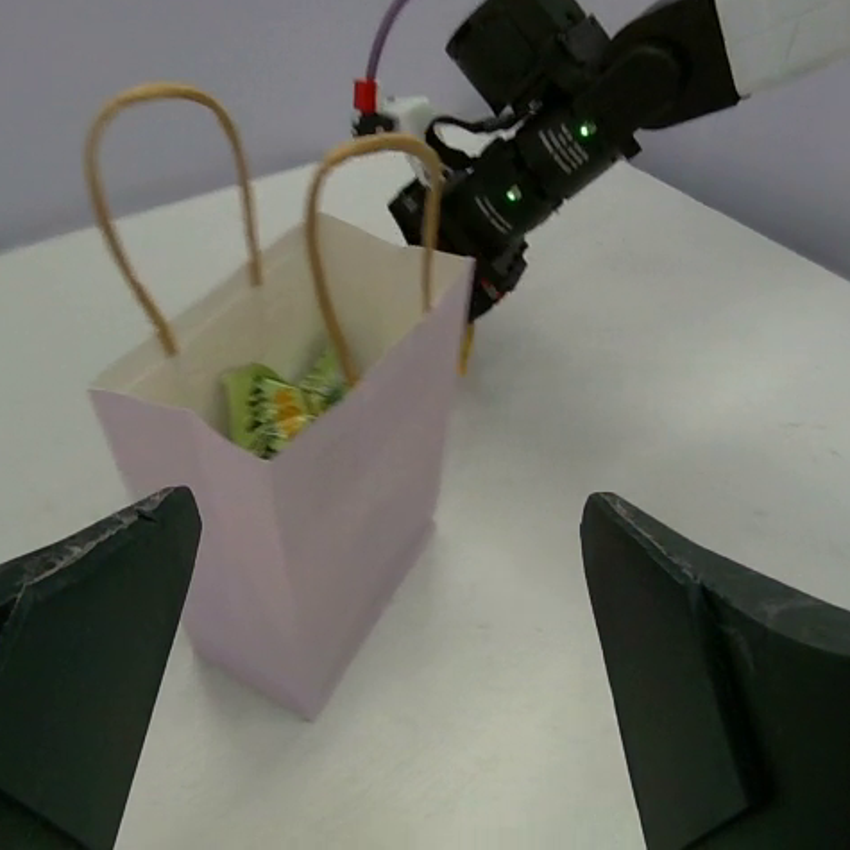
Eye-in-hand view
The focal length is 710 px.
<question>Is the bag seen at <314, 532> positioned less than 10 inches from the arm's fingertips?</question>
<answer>Yes</answer>
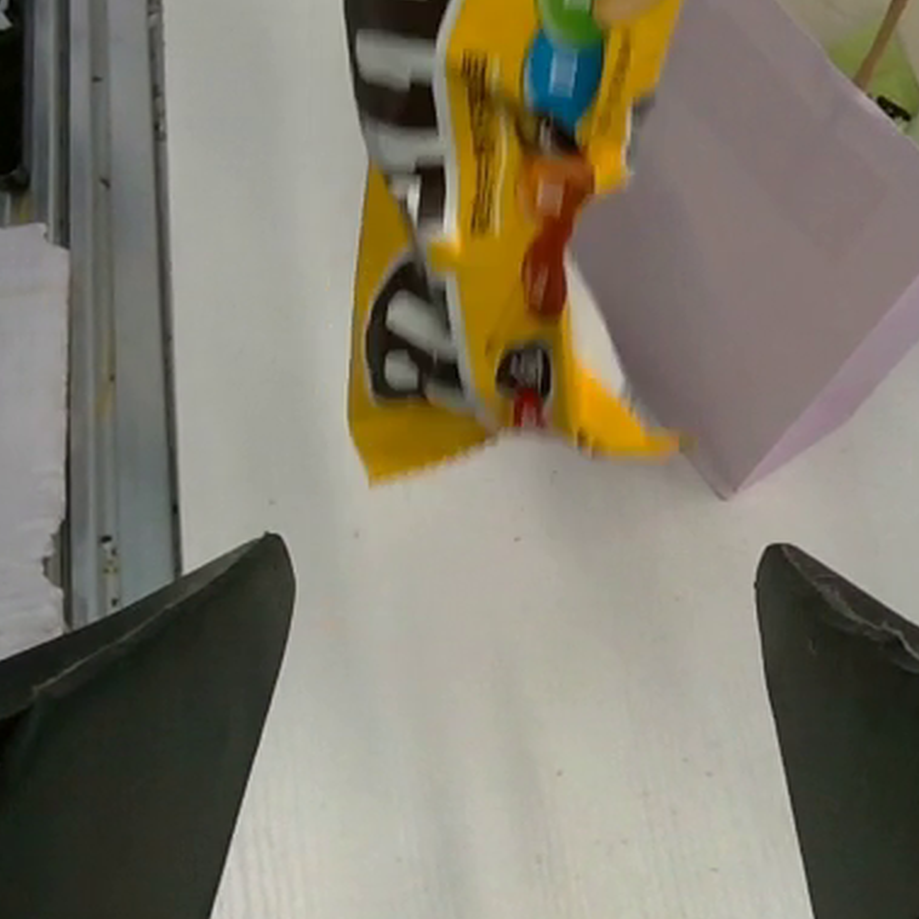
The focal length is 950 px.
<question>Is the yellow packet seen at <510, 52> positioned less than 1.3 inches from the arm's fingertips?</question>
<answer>No</answer>
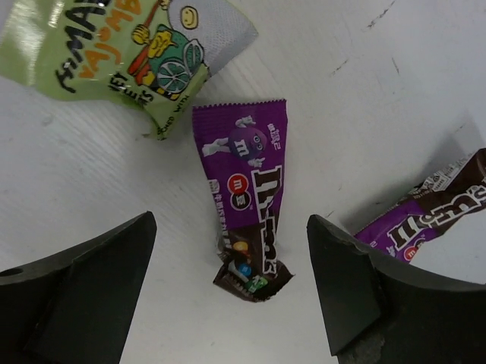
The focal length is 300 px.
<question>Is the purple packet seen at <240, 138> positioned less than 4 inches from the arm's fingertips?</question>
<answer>Yes</answer>
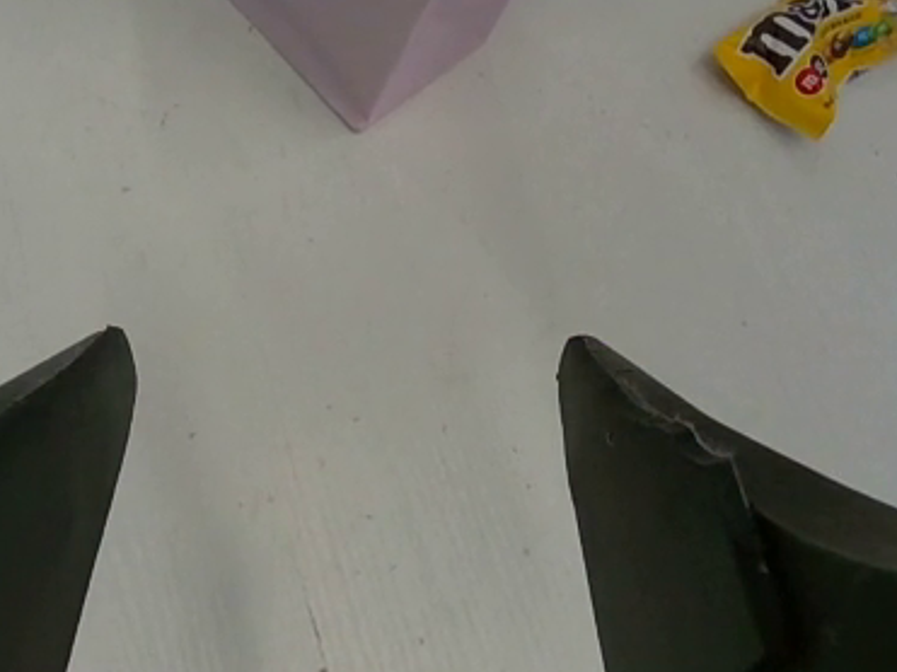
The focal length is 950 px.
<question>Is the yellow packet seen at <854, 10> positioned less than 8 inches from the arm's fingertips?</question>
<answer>No</answer>
